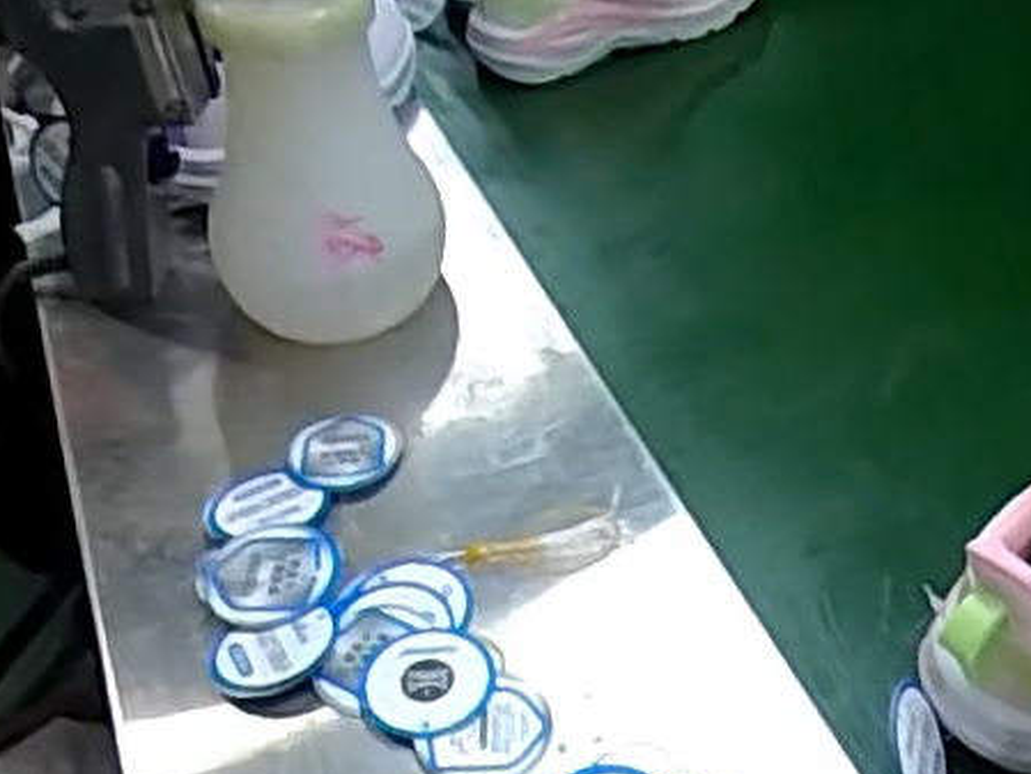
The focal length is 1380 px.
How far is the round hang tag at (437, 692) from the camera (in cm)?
52.0
